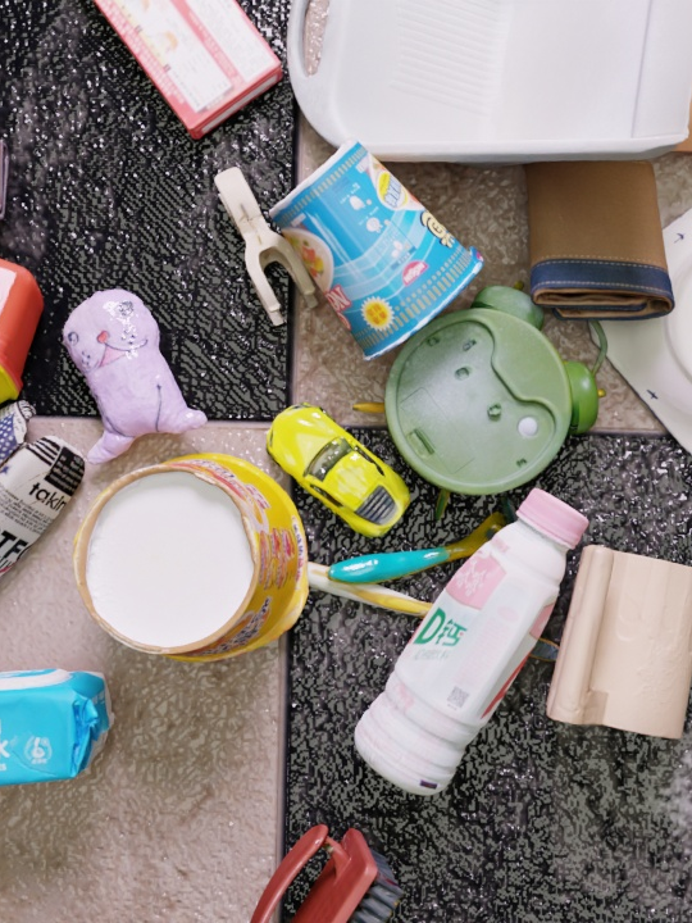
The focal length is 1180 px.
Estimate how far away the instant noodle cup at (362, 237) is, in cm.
72.5
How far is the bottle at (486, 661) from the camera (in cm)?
72.4
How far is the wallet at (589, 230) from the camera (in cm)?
74.9
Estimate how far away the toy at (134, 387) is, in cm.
76.2
